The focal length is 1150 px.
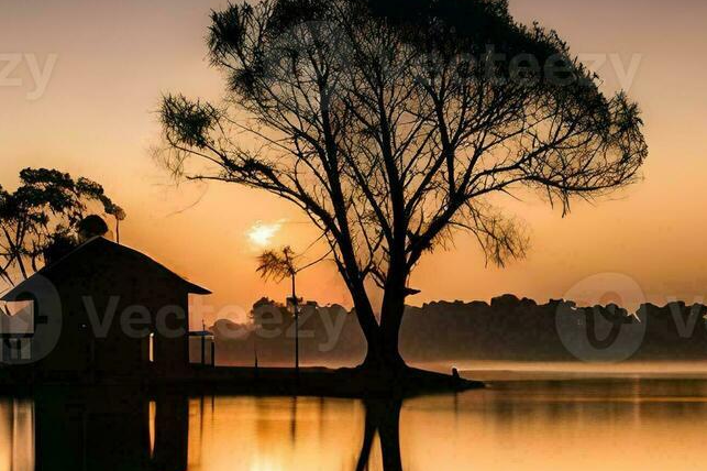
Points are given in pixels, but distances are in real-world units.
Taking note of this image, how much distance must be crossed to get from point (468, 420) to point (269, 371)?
2805cm

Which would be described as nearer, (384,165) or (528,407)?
(528,407)

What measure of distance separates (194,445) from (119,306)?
28642 mm

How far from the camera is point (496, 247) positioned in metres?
43.2

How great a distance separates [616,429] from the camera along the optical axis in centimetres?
2377

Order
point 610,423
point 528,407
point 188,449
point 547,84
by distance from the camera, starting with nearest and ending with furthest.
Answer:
point 188,449, point 610,423, point 528,407, point 547,84

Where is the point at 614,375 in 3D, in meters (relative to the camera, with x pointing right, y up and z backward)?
(15.62, -8.39, -68.16)

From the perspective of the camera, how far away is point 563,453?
1835 cm

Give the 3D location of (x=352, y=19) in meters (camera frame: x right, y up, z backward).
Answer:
(-0.02, 7.55, -41.60)

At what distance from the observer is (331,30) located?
41.8 metres

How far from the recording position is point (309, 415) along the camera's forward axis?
1188 inches

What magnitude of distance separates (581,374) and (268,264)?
32635mm

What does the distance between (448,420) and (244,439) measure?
6.91 meters

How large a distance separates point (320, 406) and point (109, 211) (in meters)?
44.4

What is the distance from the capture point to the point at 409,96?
42252mm

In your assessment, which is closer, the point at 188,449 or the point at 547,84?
the point at 188,449

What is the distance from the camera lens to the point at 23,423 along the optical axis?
2662 centimetres

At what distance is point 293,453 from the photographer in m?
18.7

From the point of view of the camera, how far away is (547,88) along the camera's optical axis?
42.3 m

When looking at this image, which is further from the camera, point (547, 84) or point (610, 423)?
point (547, 84)

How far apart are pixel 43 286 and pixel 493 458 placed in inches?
1382

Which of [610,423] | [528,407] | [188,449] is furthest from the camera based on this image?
[528,407]

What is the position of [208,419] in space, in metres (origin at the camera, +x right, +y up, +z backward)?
(-3.65, -4.63, -28.74)
